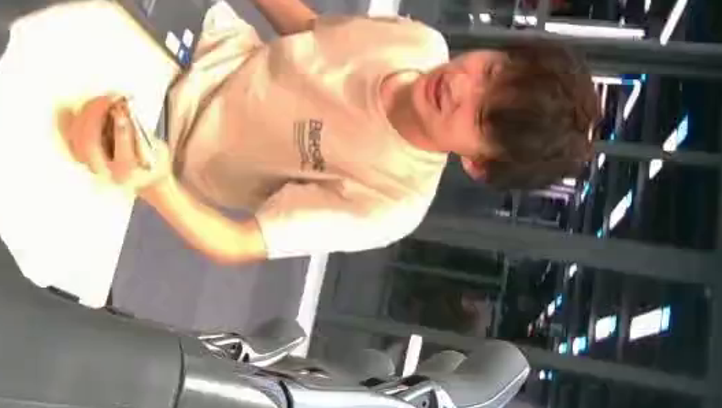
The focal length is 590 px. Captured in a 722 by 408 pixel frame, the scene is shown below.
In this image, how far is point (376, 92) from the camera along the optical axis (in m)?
0.922

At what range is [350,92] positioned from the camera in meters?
0.932

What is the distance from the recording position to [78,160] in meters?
0.608

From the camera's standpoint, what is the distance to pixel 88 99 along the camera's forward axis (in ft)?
2.001

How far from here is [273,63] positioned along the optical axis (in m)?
0.975

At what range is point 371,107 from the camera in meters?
0.921

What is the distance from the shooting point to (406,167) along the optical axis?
93.0cm

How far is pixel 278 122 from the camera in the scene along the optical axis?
95.6cm

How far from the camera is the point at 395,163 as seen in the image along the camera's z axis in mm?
926
